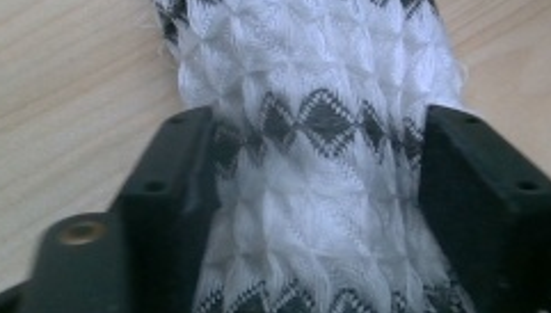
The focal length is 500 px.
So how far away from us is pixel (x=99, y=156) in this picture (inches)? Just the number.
4.9
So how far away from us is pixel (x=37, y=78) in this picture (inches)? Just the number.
5.2
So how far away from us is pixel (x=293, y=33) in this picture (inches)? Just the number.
3.4
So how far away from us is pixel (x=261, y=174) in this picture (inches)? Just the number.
3.4
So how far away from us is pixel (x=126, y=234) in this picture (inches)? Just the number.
2.8
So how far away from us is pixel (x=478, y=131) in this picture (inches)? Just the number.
3.3
